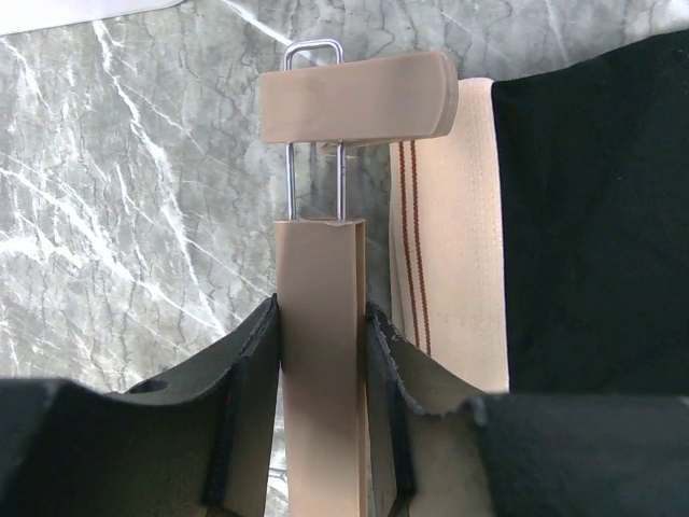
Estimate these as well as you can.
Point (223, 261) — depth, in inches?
6.3
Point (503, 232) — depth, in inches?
5.3
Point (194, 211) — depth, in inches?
6.2
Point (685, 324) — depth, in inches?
5.2
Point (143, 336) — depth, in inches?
6.7
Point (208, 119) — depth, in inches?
6.0
